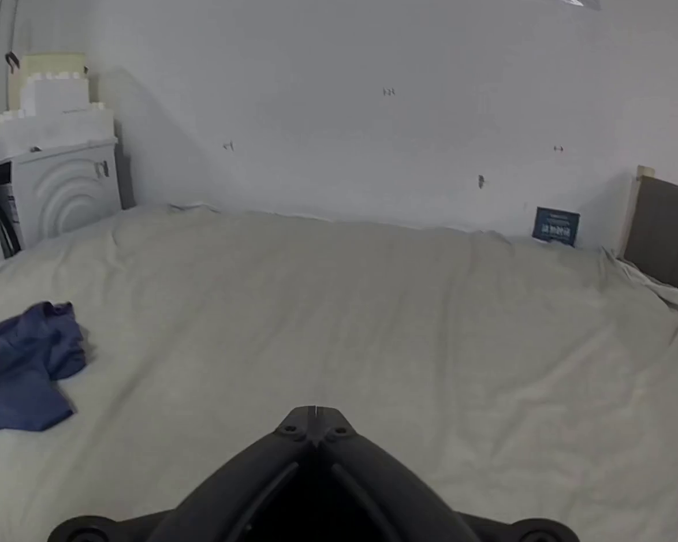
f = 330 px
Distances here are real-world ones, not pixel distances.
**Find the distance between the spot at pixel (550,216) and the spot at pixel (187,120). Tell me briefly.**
Around 1488 mm, point to point.

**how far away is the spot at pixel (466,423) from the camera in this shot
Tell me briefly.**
Depth: 345 mm.

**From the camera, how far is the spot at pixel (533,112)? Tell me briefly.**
It's 901 mm away.

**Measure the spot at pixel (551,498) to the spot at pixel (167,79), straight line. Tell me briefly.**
Looks like 1735 mm.

